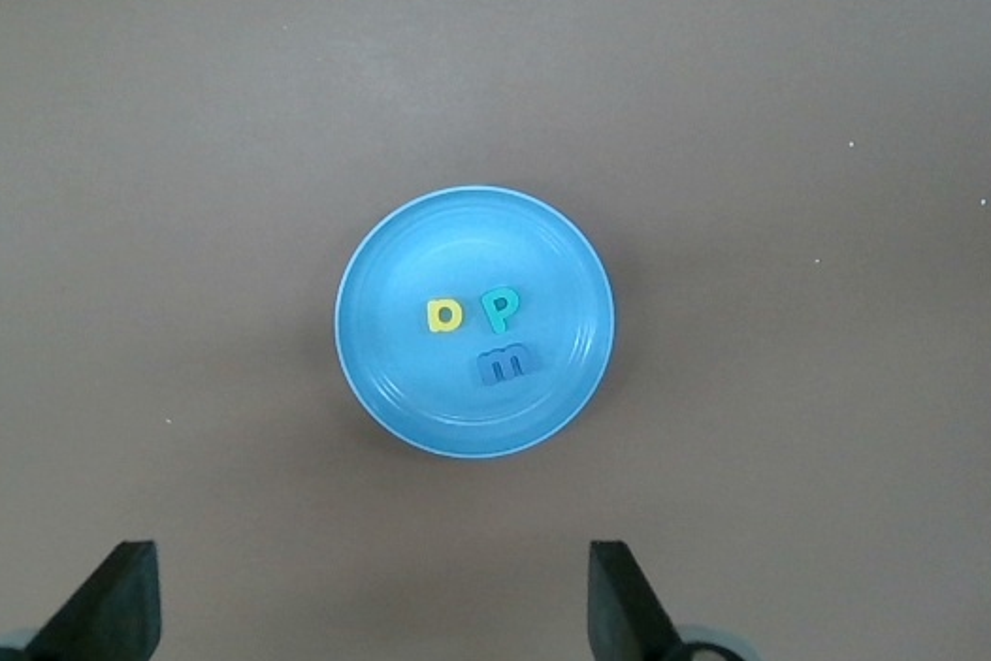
Approach-axis distance from fingertips to the blue plate at (389,368), please.
(A) 15 inches
(B) 55 inches
(C) 108 inches
(D) 28 inches
A
